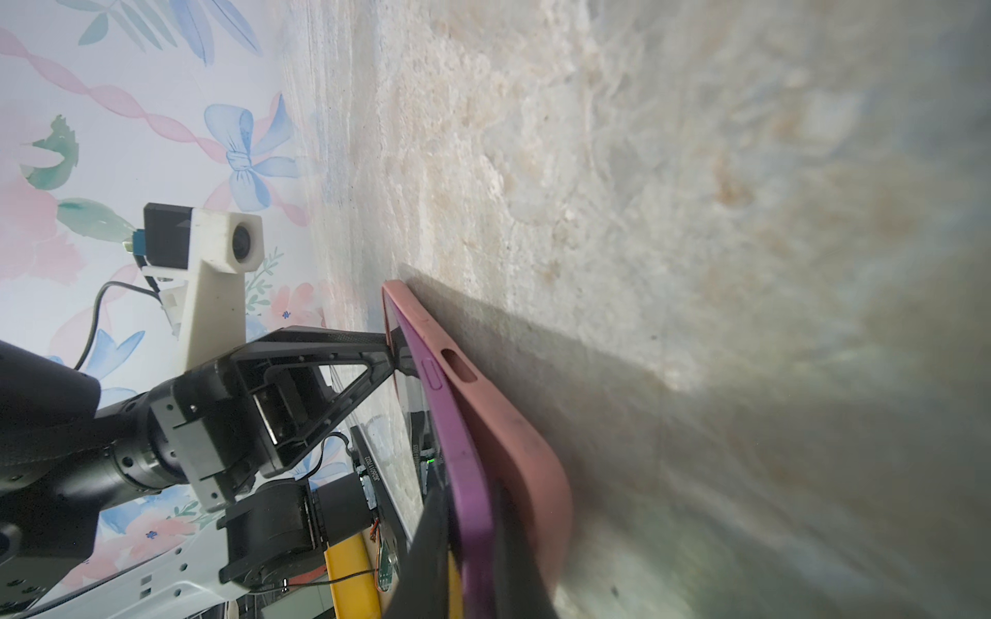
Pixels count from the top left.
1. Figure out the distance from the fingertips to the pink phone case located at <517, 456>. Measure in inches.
Approximately 1.0 in.
